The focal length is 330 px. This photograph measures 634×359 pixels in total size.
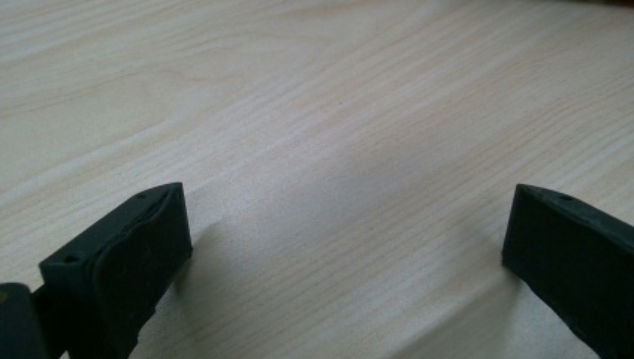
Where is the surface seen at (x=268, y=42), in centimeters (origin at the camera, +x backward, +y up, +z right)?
(-13.6, 5.7, -2.0)

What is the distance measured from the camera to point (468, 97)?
0.122 meters

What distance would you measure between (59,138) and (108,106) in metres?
0.020

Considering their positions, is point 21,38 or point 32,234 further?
point 21,38

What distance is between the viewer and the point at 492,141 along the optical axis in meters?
0.113

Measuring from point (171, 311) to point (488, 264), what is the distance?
0.302 ft

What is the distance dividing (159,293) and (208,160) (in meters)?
0.051

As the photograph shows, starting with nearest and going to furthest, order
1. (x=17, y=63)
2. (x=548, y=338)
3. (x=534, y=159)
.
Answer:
(x=548, y=338) < (x=534, y=159) < (x=17, y=63)

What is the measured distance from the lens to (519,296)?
0.091 meters

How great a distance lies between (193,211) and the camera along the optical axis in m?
0.104

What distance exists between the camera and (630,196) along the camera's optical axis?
104 millimetres

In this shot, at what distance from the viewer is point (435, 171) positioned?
0.109 m

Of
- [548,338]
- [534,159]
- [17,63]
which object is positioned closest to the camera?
[548,338]

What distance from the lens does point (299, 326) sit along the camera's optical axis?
0.088 meters

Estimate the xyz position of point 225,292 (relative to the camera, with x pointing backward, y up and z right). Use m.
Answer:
(-0.093, -0.032, -0.026)

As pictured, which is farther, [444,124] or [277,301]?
[444,124]

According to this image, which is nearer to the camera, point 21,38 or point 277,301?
point 277,301

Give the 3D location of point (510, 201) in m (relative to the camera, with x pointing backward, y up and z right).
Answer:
(-0.104, -0.007, 0.062)

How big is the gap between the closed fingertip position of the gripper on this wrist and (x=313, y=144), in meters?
0.023

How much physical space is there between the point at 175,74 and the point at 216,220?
0.216 feet

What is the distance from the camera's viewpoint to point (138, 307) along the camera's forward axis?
0.064 metres

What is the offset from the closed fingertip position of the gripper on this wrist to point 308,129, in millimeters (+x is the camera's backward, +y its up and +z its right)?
(-3, 26, -12)

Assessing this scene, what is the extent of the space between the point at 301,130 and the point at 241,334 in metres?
0.068

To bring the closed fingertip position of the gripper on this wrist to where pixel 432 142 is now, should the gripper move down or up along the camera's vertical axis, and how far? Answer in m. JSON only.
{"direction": "up", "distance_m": 0.020}

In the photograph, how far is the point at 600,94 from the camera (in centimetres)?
12.2

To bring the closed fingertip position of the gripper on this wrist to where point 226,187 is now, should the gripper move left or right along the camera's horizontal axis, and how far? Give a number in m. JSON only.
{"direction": "left", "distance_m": 0.039}

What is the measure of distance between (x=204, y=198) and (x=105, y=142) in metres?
0.044
